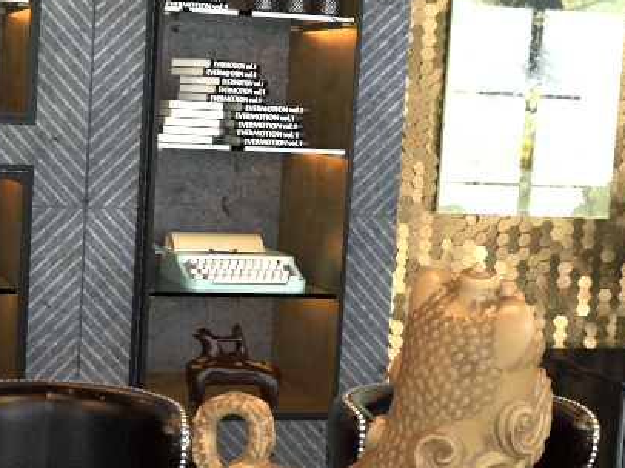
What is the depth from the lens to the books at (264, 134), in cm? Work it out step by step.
Opposite edges: (232, 133), (304, 134)
Actual size across the view ≈ 25.2 cm
Size in the image = √((304 - 232)² + (134 - 133)²) = 72 px
Focal length ≈ 1370 px
Distance = focal length · actual size / size in the image = 1370 · 25.2 / 72 = 479.5 cm
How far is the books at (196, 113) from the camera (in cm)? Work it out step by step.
Opposite edges: (161, 112), (224, 112)
Actual size across the view ≈ 21.4 cm
Size in the image = 224 - 161 = 63 px
Distance = focal length · actual size / size in the image = 1370 · 21.4 / 63 = 465.4 cm
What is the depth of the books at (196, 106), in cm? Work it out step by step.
Opposite edges: (161, 103), (223, 107)
Actual size across the view ≈ 21.2 cm
Size in the image = √((223 - 161)² + (107 - 103)²) = 62 px
Distance = focal length · actual size / size in the image = 1370 · 21.2 / 62 = 468.5 cm
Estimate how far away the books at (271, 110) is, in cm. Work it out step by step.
Opposite edges: (225, 111), (308, 111)
Actual size across the view ≈ 28.9 cm
Size in the image = 308 - 225 = 83 px
Distance = focal length · actual size / size in the image = 1370 · 28.9 / 83 = 477.0 cm
